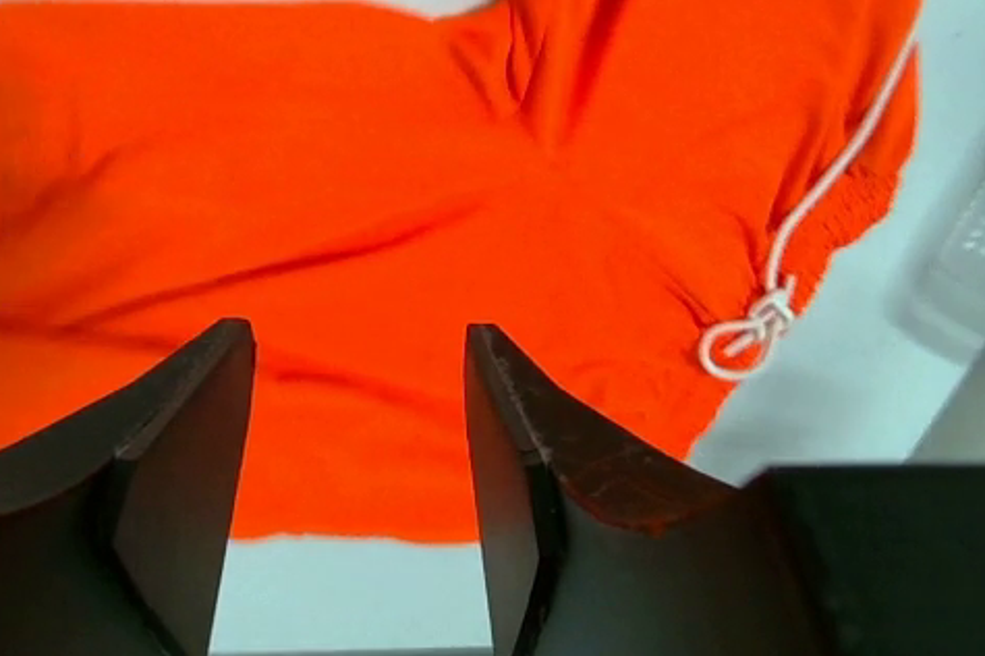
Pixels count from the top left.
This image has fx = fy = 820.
- how much further forward from the jaw tips to the fabric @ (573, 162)
A rough figure will do.
- 21 centimetres
- Is the fabric to the gripper's left or to its right?
- right
